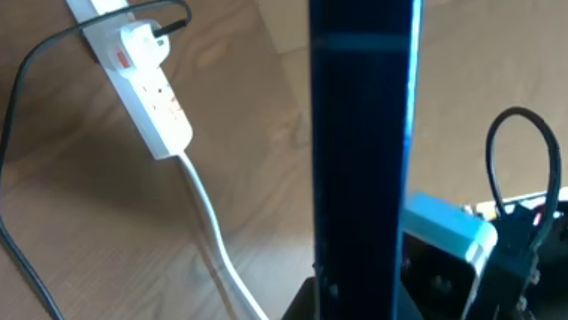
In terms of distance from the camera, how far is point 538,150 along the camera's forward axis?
0.859 metres

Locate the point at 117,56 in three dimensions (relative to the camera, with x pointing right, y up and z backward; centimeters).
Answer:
(-16.6, 10.6, -51.6)

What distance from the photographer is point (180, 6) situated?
27.42 inches

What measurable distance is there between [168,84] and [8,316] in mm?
290

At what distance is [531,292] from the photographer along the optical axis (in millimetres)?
248

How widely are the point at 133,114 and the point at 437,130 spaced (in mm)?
582

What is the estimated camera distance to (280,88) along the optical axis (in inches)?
36.75

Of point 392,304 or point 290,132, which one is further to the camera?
point 290,132

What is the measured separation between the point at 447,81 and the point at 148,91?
54.6 centimetres

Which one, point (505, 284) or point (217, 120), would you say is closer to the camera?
point (505, 284)

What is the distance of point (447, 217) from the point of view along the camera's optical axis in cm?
18.2

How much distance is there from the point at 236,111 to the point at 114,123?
256 millimetres

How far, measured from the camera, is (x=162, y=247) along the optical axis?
56.5 centimetres

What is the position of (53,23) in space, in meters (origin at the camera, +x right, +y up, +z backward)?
(-0.222, 0.134, -0.501)

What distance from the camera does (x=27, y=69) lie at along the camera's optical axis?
46.5 centimetres

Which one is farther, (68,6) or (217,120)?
(217,120)

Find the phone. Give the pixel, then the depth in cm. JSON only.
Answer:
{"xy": [365, 87], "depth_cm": 4.9}

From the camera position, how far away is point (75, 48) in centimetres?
51.8
